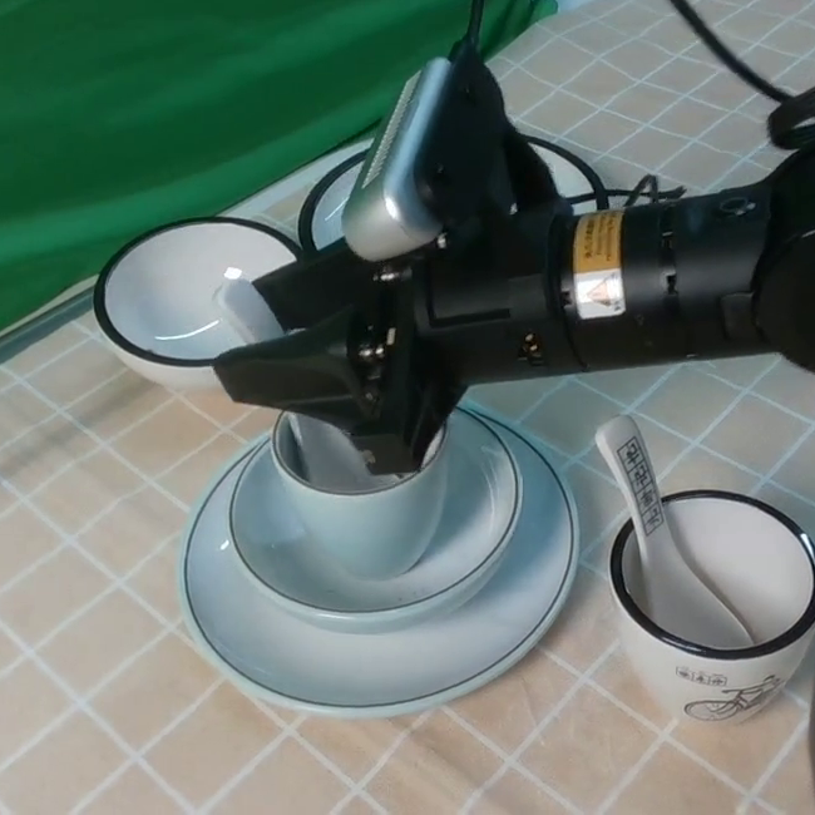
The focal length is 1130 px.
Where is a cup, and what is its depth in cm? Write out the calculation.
Pixel: (371, 524)
Endpoints: (285, 492), (443, 506)
Span in the image = √((443 − 285)² + (506 − 492)²) = 159 px
True span ≈ 6.7 cm
Distance = focal length × true span / span in the image = 1130 × 6.7 / 159 = 47.6 cm
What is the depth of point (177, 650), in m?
0.494
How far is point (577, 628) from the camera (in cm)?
48.9
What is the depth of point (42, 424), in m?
0.600
